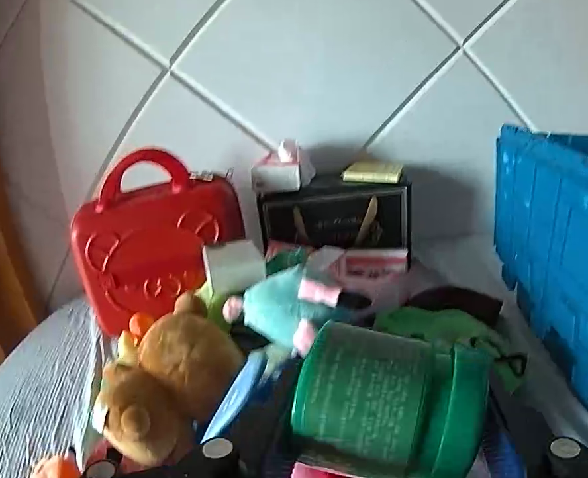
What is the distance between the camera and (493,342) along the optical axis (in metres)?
0.482

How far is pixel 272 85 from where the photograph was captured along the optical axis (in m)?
0.765

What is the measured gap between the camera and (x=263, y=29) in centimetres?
72.0

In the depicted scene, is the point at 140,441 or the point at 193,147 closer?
the point at 140,441

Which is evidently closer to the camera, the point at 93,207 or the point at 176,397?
the point at 176,397

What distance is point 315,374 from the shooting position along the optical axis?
93 millimetres

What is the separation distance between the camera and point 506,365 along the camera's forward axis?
446 mm

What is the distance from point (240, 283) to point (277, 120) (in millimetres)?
404

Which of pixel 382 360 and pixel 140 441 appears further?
pixel 140 441

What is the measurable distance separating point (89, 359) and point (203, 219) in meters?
0.329

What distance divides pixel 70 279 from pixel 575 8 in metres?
1.365

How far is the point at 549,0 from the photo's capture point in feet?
2.259

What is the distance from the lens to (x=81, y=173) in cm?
79.8

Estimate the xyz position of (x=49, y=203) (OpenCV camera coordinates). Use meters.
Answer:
(-0.569, -0.088, 0.813)

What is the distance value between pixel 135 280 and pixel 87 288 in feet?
0.308

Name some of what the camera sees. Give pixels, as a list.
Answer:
- desk (10, 402)

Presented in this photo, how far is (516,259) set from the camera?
496 millimetres

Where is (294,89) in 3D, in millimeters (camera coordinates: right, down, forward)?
(-8, -293, 770)
